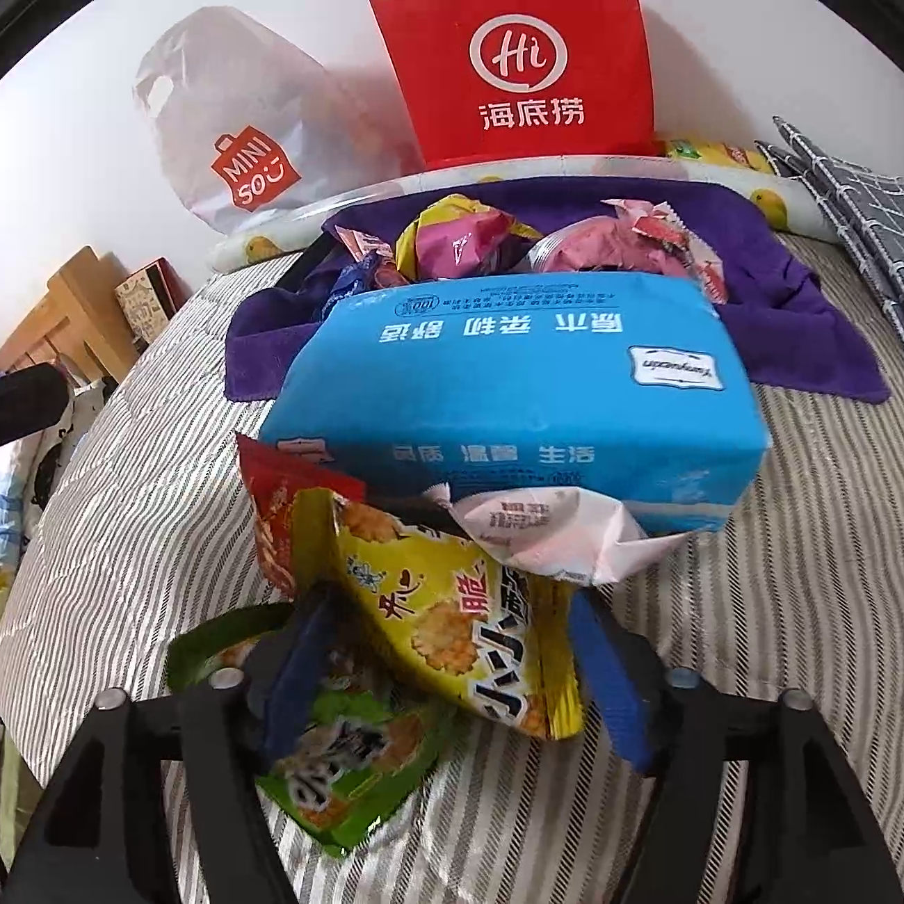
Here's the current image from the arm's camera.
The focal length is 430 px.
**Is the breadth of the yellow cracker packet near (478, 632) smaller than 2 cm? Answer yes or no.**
no

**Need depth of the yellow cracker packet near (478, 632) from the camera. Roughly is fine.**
It's roughly 0.10 m from the lens.

